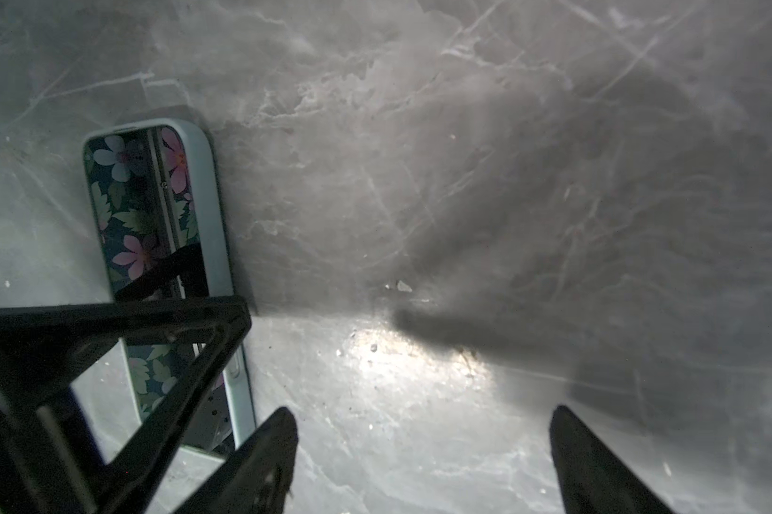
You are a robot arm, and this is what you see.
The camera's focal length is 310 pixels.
(1) How far ahead along the tool axis is the phone near (143, 204) from the TCP? Use a full sentence.
Solution: Measured along the approach axis, the fingertips are short of the phone near (143, 204) by 0.08 m.
(2) L/R offset to the phone near (143, 204) from the tips? Use a full sentence.
Solution: The horizontal offset in the image from the tool tip to the phone near (143, 204) is 0.13 m to the left.
(3) How far above or below the gripper's pointing line does the phone near (143, 204) sit in the in-hand camera? Use a full sentence.
Solution: Looking through the wrist camera, the vertical separation between the gripper's forward line and the phone near (143, 204) is 0.04 m up.
